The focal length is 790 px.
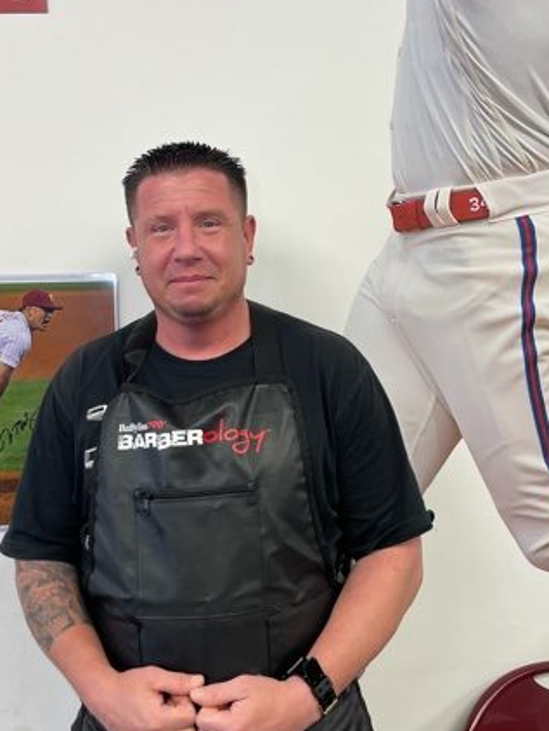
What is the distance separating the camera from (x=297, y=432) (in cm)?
102

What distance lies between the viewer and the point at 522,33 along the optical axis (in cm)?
121

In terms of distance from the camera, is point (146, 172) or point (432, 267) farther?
point (432, 267)

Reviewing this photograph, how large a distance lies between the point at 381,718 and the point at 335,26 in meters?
1.19

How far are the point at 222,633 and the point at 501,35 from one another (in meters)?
0.95

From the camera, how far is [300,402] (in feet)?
3.38

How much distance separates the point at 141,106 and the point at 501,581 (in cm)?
102

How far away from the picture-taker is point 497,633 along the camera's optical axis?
144 cm

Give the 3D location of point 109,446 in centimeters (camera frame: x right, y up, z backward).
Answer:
(-21, -10, -102)

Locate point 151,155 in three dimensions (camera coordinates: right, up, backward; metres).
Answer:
(-0.16, 0.28, -1.04)

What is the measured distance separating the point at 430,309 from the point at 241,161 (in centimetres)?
39

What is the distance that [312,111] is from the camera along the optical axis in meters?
1.30

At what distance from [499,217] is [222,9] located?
56cm

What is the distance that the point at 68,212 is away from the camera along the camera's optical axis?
1.29m

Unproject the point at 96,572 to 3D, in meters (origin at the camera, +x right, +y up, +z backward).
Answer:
(-0.23, -0.27, -1.04)

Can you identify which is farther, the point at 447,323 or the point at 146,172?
the point at 447,323

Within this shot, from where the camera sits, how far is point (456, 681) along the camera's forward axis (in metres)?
1.45

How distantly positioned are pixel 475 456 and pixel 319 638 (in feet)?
1.50

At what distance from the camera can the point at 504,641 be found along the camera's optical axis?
4.75 ft

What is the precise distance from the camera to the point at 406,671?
1439 mm

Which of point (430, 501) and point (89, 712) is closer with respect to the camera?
point (89, 712)
